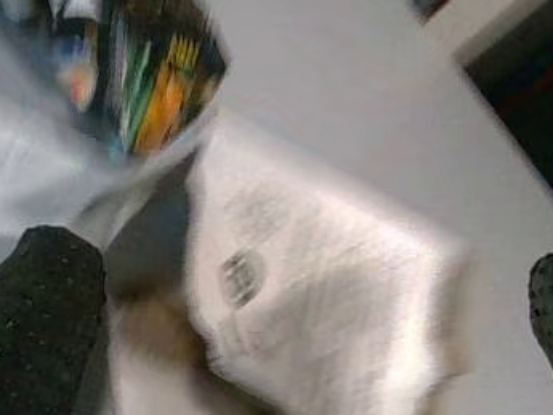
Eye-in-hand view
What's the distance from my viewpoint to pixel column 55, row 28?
12.5 cm

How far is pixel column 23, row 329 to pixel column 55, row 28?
7.4 cm

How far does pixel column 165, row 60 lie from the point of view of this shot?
13.1 cm

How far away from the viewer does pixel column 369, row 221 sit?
13.0 cm

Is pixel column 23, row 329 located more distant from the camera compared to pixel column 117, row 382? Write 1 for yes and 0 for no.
0

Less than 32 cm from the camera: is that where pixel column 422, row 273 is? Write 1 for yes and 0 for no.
1

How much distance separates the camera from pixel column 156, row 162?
13.4 cm

